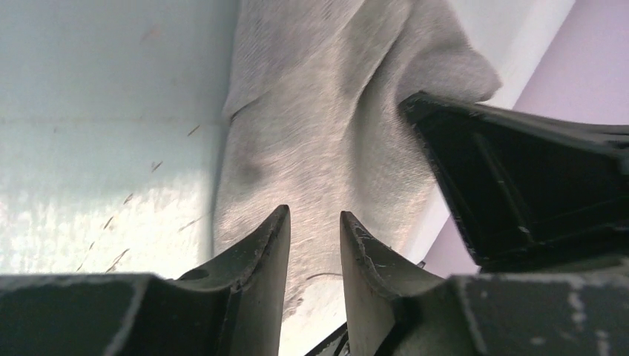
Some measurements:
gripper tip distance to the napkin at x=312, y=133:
2 in.
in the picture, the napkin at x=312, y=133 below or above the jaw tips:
Above.
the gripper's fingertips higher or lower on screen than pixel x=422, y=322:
Higher.
